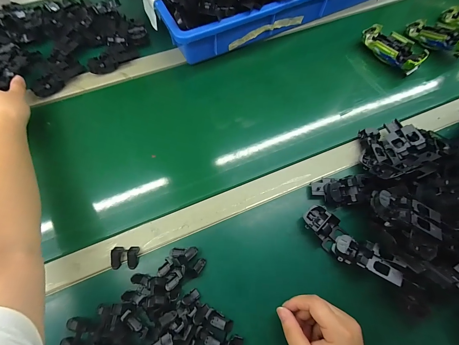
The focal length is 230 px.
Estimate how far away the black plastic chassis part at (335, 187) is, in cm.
34.7
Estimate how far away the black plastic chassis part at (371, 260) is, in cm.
29.4
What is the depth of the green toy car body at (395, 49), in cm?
47.4
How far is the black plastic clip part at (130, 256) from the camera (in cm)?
32.0
